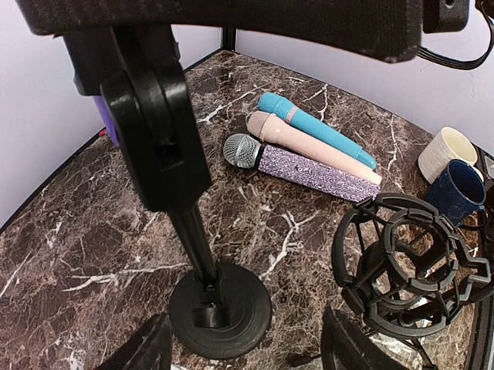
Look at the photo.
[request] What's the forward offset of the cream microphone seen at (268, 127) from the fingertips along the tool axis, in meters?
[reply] 0.347 m.
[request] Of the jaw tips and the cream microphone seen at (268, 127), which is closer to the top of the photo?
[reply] The cream microphone seen at (268, 127).
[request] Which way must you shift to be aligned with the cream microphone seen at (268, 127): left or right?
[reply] Right.
